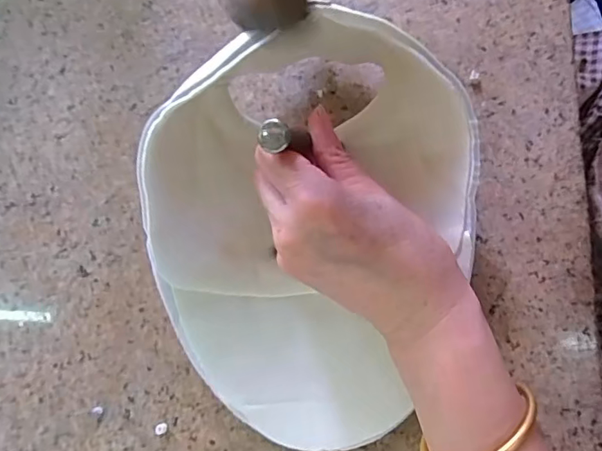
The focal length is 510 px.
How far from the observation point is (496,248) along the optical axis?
11.20 inches

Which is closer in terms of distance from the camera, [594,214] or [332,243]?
[332,243]

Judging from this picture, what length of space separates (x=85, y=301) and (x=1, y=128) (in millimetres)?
130

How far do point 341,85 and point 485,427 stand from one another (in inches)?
8.58

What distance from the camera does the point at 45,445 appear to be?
1.044ft

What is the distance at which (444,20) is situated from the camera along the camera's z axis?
317 millimetres

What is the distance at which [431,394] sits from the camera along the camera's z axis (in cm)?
22.3

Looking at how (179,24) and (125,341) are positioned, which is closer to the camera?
(125,341)

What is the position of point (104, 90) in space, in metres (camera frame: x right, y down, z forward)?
(-0.124, -0.088, 0.357)

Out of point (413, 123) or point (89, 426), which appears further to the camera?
point (89, 426)

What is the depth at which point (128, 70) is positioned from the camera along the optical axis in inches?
14.04

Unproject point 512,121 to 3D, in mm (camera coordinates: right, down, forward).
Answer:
(131, -64, 296)

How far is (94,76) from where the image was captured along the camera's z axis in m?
0.361

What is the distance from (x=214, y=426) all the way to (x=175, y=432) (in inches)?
0.89

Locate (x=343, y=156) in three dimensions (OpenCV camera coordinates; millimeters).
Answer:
(23, -35, 254)

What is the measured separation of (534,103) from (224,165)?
19.0 centimetres

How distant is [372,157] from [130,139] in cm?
15.7

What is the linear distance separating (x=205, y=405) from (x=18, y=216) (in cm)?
16.9

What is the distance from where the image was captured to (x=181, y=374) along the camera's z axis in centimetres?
31.1

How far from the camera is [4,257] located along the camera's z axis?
34.7 cm

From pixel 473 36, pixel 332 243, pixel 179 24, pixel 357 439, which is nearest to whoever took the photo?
pixel 332 243

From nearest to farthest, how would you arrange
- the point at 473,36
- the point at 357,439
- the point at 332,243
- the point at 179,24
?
the point at 332,243
the point at 357,439
the point at 473,36
the point at 179,24

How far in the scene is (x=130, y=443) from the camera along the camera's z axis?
308mm
